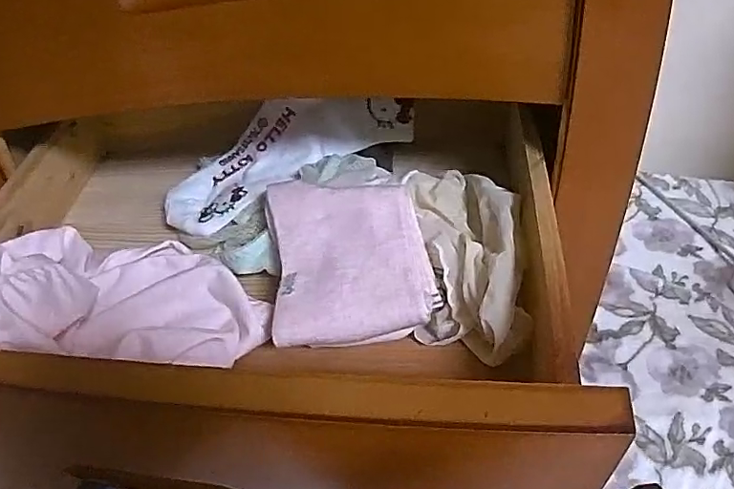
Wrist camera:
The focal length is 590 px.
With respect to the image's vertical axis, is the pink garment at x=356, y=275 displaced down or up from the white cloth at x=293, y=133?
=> down
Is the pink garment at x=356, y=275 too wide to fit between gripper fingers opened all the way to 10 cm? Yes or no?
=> no
